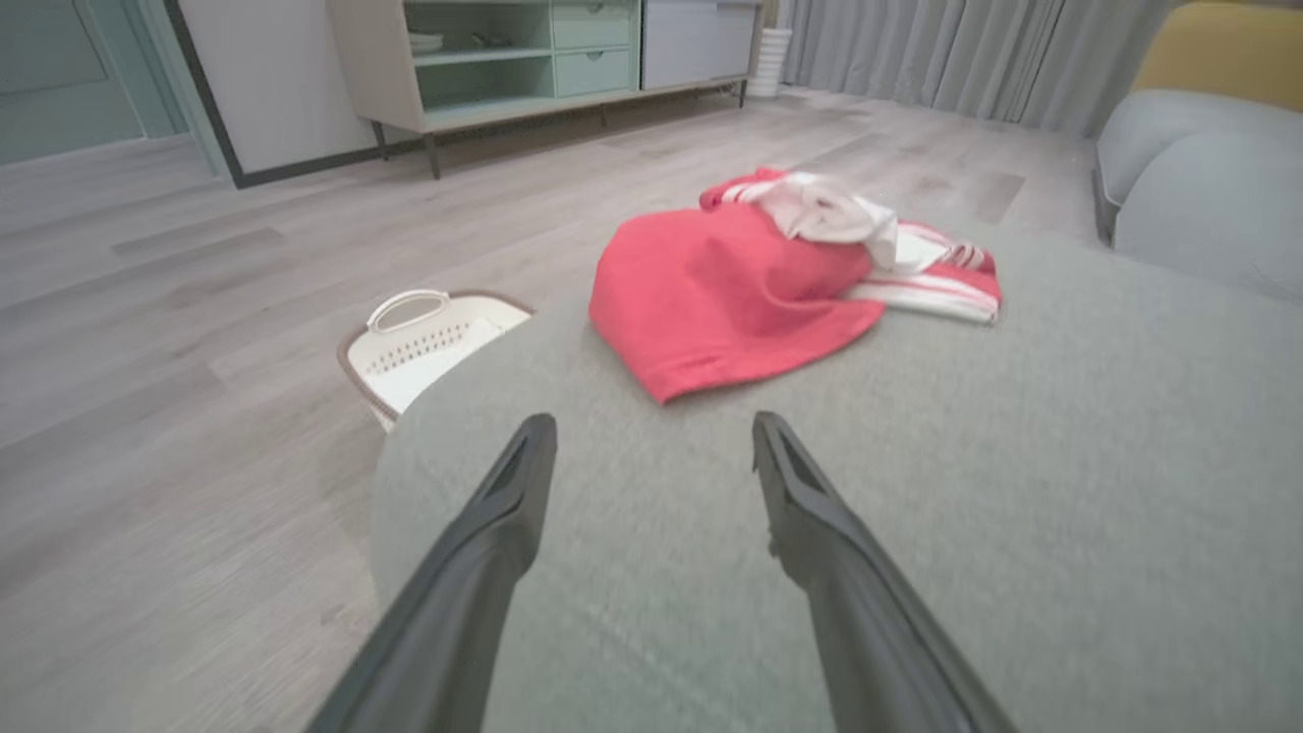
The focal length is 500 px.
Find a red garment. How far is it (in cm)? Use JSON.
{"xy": [717, 312], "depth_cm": 23.9}
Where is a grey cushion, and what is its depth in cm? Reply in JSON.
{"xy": [1056, 451], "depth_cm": 19.4}
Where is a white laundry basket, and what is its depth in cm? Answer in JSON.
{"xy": [428, 327], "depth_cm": 73.8}
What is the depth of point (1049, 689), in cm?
13.7
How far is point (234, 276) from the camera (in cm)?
104.3
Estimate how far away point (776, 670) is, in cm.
14.7
